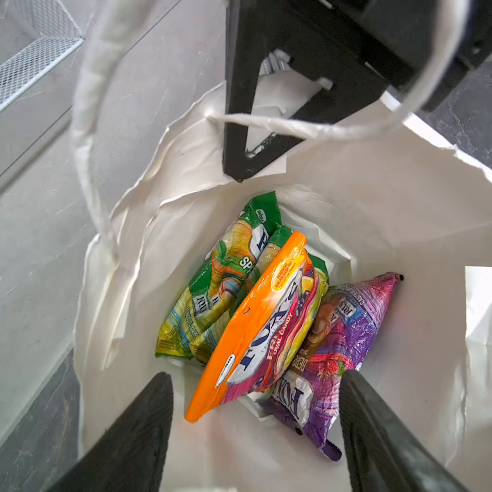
**Question:** On a slide of this picture viewed from its reverse side, which way from the orange packet seen at column 263, row 324 is the purple packet seen at column 344, row 341, left or right?
**Answer:** left

**Question:** The purple packet seen at column 344, row 341 lands on which side, right or left, if the image is flipped top-to-bottom?
**Answer:** right

